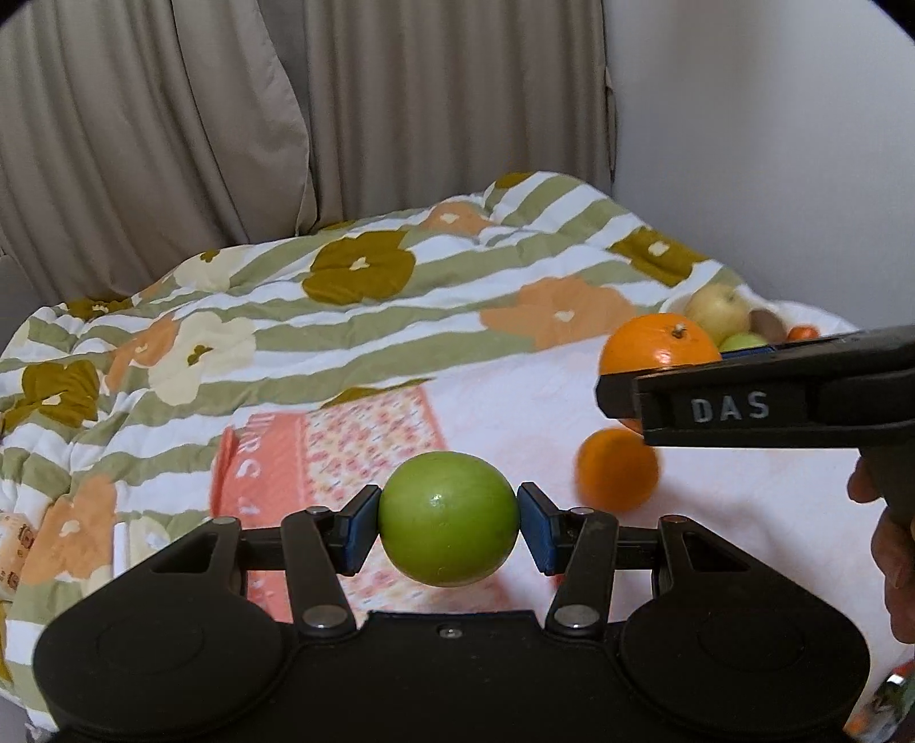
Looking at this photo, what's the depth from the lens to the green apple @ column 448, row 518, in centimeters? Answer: 12.5
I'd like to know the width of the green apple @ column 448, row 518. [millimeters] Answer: 46
